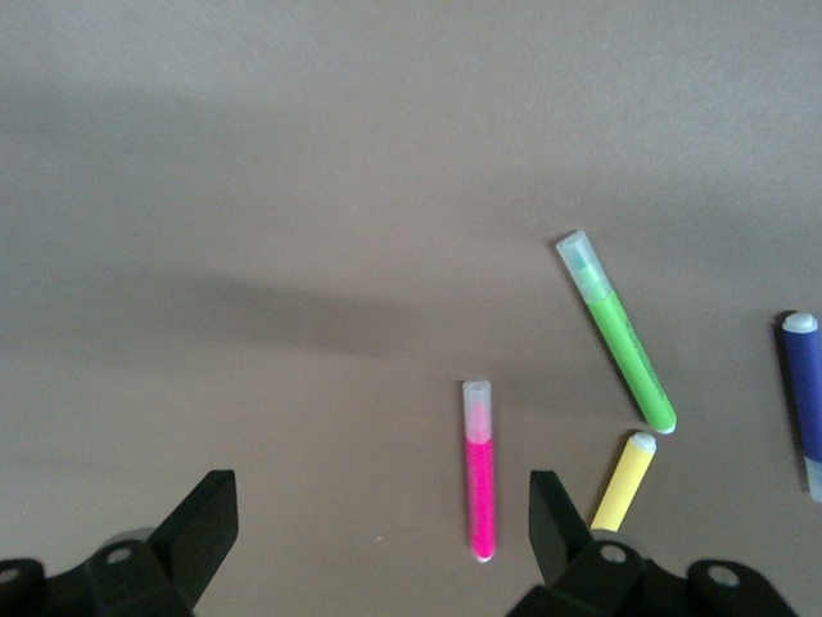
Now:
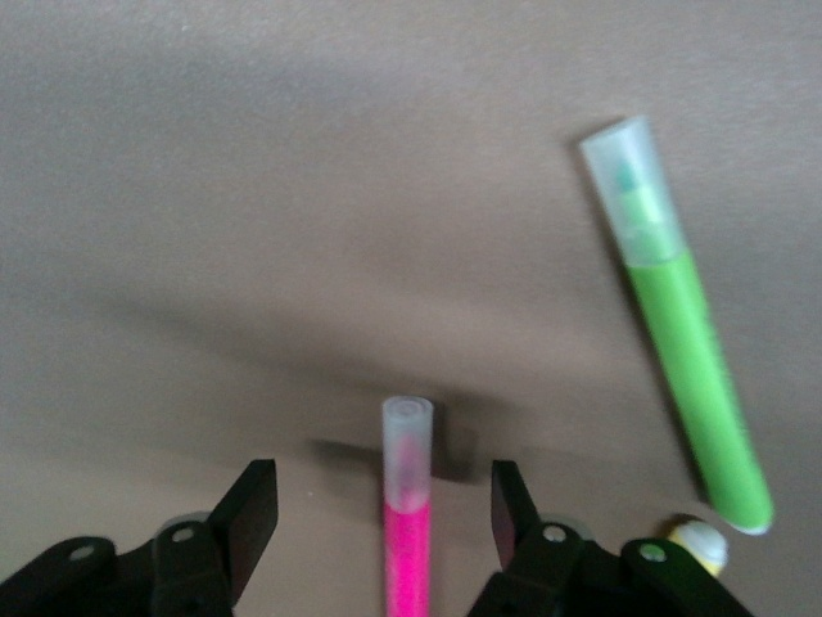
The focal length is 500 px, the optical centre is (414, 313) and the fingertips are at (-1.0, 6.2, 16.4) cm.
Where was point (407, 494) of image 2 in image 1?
[480, 433]
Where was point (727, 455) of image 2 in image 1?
[648, 392]
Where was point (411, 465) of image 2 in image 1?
[481, 416]
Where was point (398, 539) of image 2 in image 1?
[475, 459]
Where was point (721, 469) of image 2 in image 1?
[646, 401]
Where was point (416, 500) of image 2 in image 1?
[485, 436]
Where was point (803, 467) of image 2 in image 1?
[689, 393]
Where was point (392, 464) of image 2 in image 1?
[470, 417]
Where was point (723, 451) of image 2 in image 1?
[645, 391]
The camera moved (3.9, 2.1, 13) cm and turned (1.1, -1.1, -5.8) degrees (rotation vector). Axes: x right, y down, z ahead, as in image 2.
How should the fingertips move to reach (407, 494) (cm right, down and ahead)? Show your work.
Match in image 1: (480, 433)
Lens distortion: small
Corrected for the turn = (480, 433) rotated by (-1.1, 1.1, 5.8) degrees = (477, 450)
Shift in x = 477 − 407 = 70 px
Pixels from centre = 477 − 414 = 63 px
Depth = (focal length × move right − pixels from centre × move ahead) / shift = (500 × 3.9 − 63 × 13) / 70 = (1950 − 819) / 70 = 1131 / 70 = 16.2 cm
Right of the camera = (x − centre x) × depth / focal length = (407 − 414) × 16.2 / 500 = -0.2 cm
Down from the camera = (y − centre y) × depth / focal length = (494 − 313) × 16.2 / 500 = 5.9 cm
From the fingertips = (right, down, depth) − fingertips = (-0.2, 5.9, 16.2) − (-1.0, 6.2, 16.4) = (0.8, -0.3, -0.2) cm
Between the fingers? yes
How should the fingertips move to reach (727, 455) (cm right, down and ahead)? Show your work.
Match in image 1: (648, 392)
Lens distortion: small
Corrected for the turn = (648, 392) rotated by (-1.1, 1.1, 5.8) degrees = (651, 427)
Shift in x = 651 − 727 = -76 px
Pixels from centre = 651 − 414 = 237 px
Depth = (focal length × move right − pixels from centre × move ahead) / shift = (500 × 3.9 − 237 × 13) / (-76) = (1950 − 3081) / (-76) = -1131 / (-76) = 14.9 cm
Right of the camera = (x − centre x) × depth / focal length = (727 − 414) × 14.9 / 500 = 9.3 cm
Down from the camera = (y − centre y) × depth / focal length = (455 − 313) × 14.9 / 500 = 4.2 cm
From the fingertips = (right, down, depth) − fingertips = (9.3, 4.2, 14.9) − (-1.0, 6.2, 16.4) = (10.3, -2.0, -1.5) cm
Between the fingers? no
